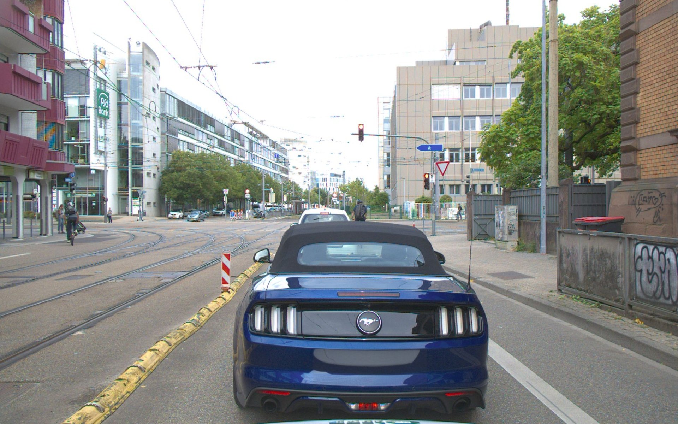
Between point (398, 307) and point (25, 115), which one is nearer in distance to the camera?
point (398, 307)

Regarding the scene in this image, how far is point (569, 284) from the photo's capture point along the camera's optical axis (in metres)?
9.33

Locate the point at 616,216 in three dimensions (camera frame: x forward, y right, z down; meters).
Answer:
(11.91, 5.69, 0.15)

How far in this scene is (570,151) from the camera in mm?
29951

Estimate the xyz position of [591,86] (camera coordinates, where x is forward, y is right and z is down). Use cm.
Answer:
(2438, 1056, -497)

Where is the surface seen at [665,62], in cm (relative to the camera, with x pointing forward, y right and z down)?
(1121, 630, -274)

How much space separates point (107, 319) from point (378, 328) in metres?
5.72

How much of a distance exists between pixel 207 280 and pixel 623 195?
29.9ft

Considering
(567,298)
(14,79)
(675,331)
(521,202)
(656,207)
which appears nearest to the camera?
(675,331)

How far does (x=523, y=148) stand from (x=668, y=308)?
22.3m

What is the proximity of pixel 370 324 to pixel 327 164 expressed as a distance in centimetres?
5619

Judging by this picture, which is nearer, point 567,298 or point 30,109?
point 567,298

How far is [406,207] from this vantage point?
7980 centimetres

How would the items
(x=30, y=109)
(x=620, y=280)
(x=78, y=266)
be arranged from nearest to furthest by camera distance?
1. (x=620, y=280)
2. (x=78, y=266)
3. (x=30, y=109)

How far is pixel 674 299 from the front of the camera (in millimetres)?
6702

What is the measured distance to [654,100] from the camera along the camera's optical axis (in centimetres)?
1155

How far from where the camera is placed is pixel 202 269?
14378mm

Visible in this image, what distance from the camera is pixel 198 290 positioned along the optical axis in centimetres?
1070

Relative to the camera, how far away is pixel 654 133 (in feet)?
38.0

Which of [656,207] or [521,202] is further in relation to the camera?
[521,202]

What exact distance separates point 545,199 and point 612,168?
6.98ft

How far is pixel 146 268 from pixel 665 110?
12418 mm

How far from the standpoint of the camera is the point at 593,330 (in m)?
7.41
